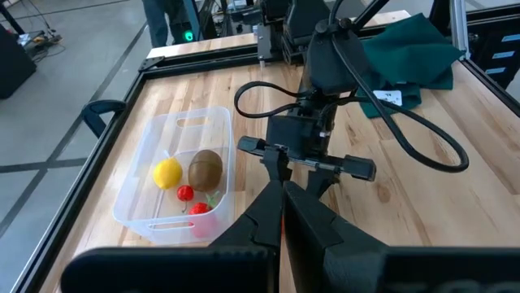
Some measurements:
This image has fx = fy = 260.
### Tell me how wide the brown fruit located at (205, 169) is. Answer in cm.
Roughly 5.2 centimeters.

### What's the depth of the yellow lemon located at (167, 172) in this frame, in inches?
Roughly 16.7 inches.

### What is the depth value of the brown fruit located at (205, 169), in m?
Roughly 0.399 meters.

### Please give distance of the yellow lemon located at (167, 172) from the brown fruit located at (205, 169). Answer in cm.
Roughly 7.1 centimeters.

